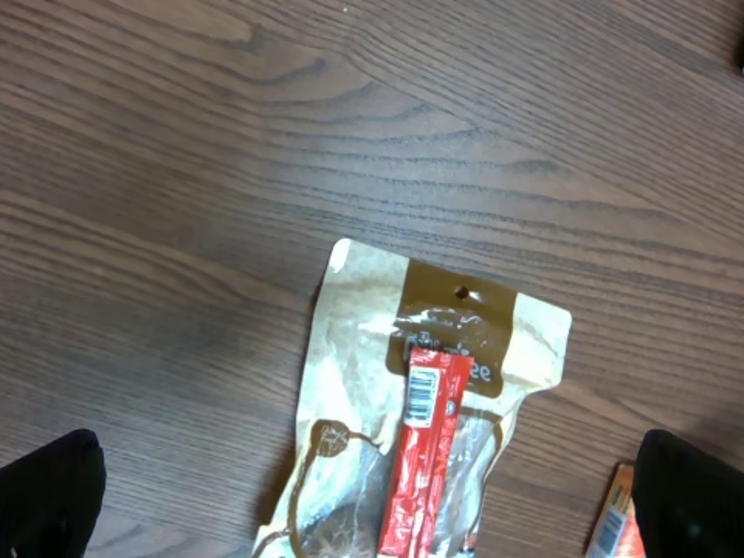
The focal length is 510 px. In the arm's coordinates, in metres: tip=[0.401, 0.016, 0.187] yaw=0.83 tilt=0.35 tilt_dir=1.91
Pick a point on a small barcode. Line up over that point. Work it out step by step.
Small barcode: pixel (422, 392)
Where the gripper would land: (300, 289)
Error right in the image ≈ 0.061 m
Error up in the image ≈ -0.049 m
Image right, in the arm's axes = (cos(yaw), sin(yaw)) = (cos(0.83), sin(0.83)) = (0.675, 0.738)
Image up, in the arm's axes = (-sin(yaw), cos(yaw)) = (-0.738, 0.675)
Move = error right × image right + error up × image up = 0.061 × (0.675, 0.738) + (-0.049) × (-0.738, 0.675) = (0.077, 0.012) m
Goal = tip + move = (0.401, 0.016) + (0.077, 0.012) = (0.478, 0.028) m
Length of the move = √(0.077² + 0.012²) = 0.078 m
Lined up already (within 0.02 m)? 0.078 ≥ 0.02, so no
